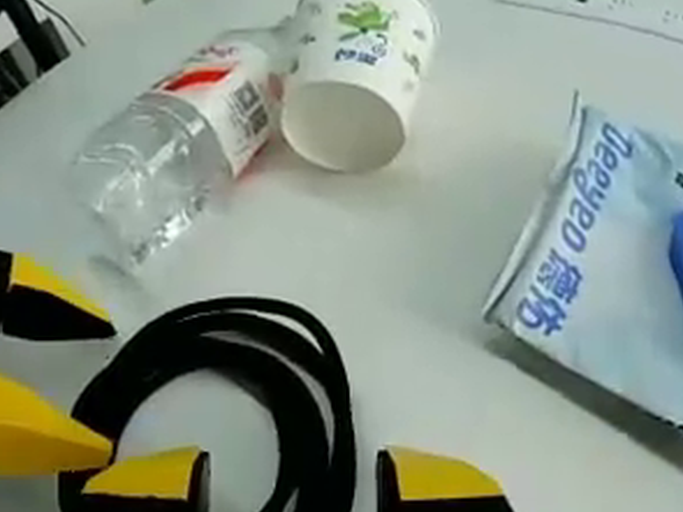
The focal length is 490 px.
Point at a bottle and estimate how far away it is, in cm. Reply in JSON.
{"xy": [172, 154], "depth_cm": 19.8}
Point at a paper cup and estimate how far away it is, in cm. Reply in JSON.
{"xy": [362, 28], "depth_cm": 19.0}
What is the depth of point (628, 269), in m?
0.13
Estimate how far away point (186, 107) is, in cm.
20.1
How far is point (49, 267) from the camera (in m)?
0.24
